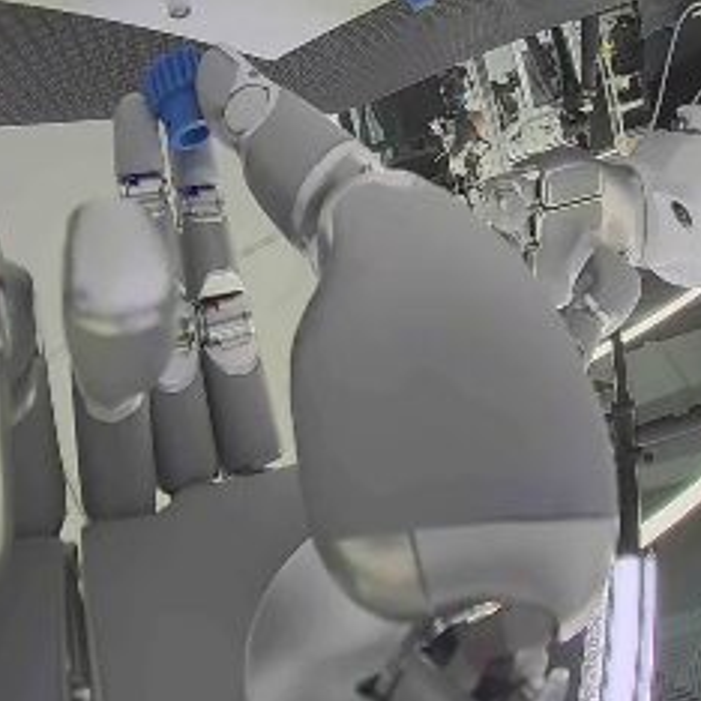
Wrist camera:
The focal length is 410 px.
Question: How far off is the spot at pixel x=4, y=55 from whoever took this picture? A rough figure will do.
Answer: 11 centimetres

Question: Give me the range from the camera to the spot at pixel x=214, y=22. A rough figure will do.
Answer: 17 centimetres

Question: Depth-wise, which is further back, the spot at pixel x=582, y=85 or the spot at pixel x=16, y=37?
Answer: The spot at pixel x=582, y=85

